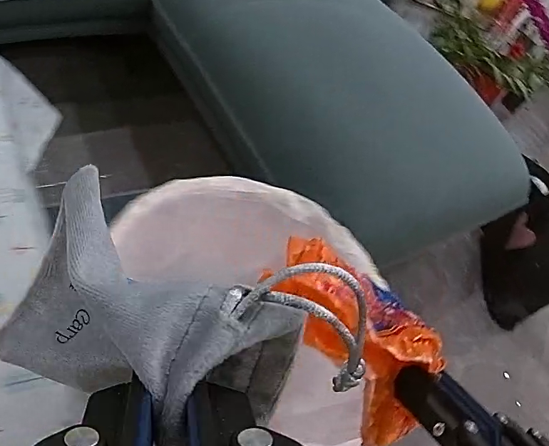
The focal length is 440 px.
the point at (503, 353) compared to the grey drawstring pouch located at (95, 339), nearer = grey drawstring pouch located at (95, 339)
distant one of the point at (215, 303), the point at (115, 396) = point at (215, 303)
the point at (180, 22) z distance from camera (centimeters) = 81
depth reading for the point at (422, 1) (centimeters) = 181
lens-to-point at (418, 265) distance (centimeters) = 120
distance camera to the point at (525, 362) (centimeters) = 123
